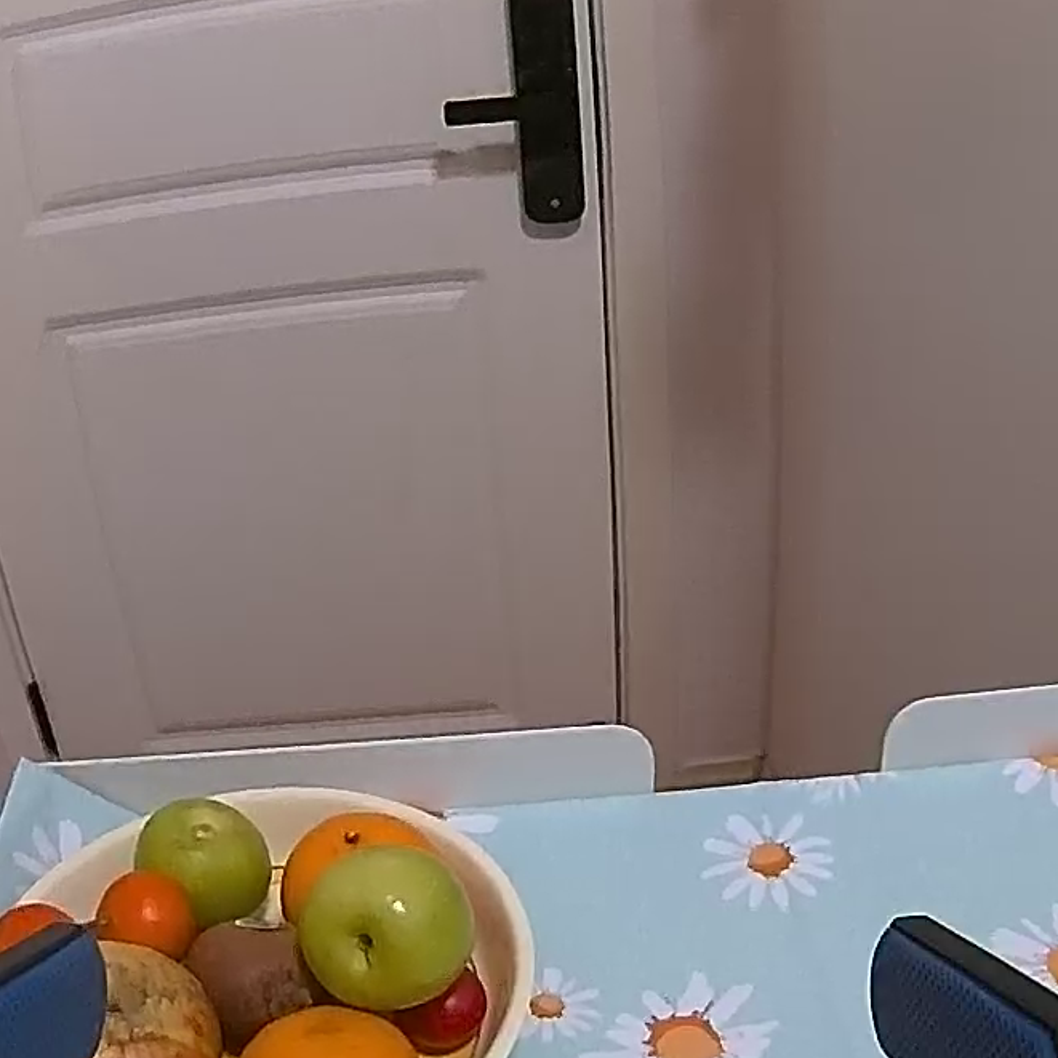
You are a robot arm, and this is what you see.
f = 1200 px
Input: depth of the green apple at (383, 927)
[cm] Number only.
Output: 35.6
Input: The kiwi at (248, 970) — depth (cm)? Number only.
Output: 37.6
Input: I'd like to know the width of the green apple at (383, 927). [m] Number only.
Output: 0.054
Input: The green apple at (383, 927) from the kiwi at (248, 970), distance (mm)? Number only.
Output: 54
